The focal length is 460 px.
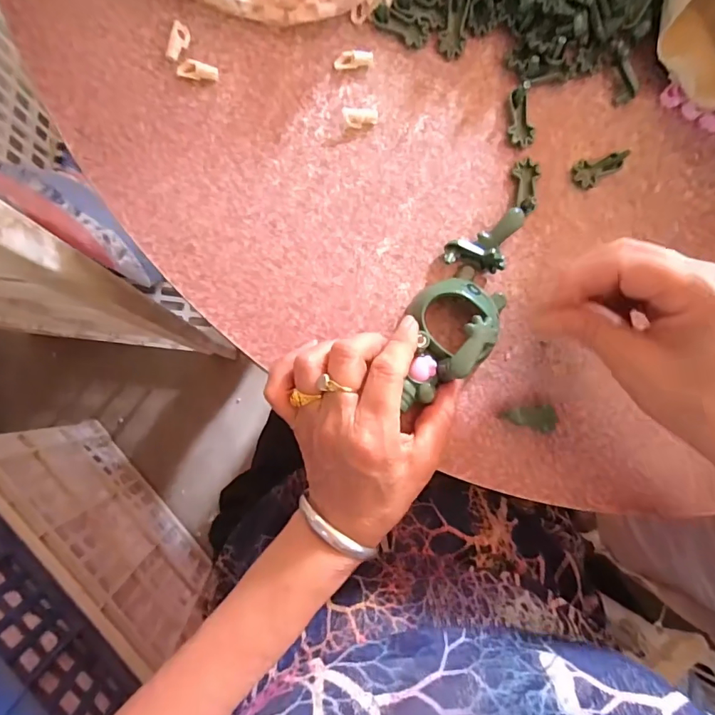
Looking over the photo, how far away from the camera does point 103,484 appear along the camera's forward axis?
32.17 inches

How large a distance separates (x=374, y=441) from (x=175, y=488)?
84.6 centimetres

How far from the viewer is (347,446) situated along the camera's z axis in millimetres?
248

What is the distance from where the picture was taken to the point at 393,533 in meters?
0.332

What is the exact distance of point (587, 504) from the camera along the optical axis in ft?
1.020

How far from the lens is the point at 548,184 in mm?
323

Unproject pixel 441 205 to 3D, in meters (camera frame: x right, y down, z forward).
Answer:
(0.056, -0.102, 0.309)

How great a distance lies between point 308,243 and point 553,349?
18.1cm

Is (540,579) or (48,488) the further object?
(48,488)

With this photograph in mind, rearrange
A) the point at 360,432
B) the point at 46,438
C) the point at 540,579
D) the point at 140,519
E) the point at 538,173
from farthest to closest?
the point at 140,519, the point at 46,438, the point at 540,579, the point at 538,173, the point at 360,432

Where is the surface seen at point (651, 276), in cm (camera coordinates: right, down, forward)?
(13.4, -3.7, 21.1)

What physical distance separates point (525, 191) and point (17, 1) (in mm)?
338

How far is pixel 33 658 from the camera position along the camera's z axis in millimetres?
467

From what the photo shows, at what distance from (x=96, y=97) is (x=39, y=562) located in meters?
0.530

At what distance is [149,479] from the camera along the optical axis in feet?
3.112

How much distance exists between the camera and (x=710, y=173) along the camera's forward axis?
34.5 cm

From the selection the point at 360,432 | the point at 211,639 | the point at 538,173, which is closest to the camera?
the point at 360,432

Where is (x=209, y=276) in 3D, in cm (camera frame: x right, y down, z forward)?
(-9.1, -4.9, 28.2)

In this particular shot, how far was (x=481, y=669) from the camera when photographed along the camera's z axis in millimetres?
224

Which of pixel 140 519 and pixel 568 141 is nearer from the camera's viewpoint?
pixel 568 141

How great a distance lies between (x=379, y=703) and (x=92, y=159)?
331 millimetres

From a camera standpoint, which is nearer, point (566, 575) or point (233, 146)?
point (233, 146)

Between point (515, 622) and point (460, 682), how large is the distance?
7.0 centimetres
